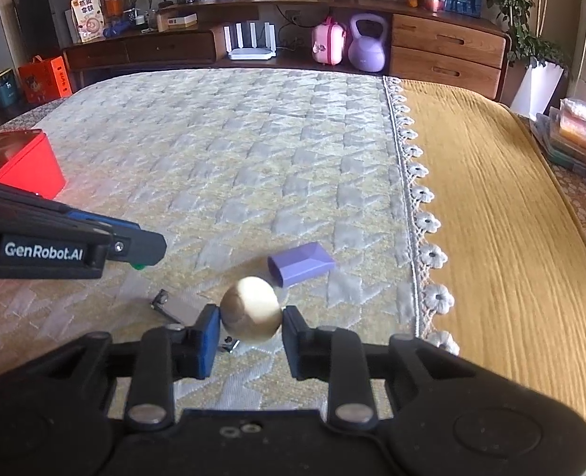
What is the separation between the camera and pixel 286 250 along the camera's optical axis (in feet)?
0.703

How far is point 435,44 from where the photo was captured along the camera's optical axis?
1.222 m

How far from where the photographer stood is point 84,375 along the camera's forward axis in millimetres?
62

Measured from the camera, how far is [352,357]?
8.0cm

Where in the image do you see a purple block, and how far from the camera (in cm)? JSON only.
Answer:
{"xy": [301, 263], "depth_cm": 20.6}

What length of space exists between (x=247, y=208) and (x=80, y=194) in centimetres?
16.5

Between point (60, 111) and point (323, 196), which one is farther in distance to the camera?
point (60, 111)

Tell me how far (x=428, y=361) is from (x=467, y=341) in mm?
124

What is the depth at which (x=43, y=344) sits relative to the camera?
0.173 m

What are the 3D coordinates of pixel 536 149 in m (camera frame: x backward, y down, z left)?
(-0.342, -0.102, -0.298)

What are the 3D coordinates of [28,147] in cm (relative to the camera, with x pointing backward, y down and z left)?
(-24.0, -8.1, 23.2)

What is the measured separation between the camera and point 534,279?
21.3cm

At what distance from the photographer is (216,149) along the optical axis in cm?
33.1

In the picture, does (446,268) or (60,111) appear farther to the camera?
(60,111)

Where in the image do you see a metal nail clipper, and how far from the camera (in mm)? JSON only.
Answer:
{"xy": [177, 307], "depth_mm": 199}

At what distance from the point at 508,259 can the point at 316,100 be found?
29.5cm

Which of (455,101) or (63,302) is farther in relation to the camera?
(455,101)

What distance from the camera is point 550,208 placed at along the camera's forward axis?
0.888 ft

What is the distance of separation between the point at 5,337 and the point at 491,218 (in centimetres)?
37.7

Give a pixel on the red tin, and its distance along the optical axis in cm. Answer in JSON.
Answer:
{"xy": [23, 165], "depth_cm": 23.6}
